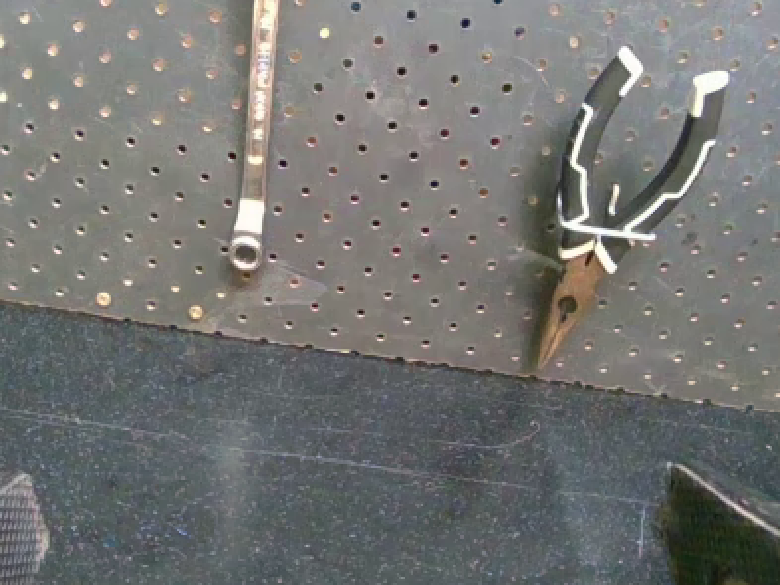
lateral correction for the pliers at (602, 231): Right 11.1 cm.
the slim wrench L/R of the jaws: Left.
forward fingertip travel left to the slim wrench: 23.3 cm.
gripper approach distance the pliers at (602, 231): 21.4 cm.
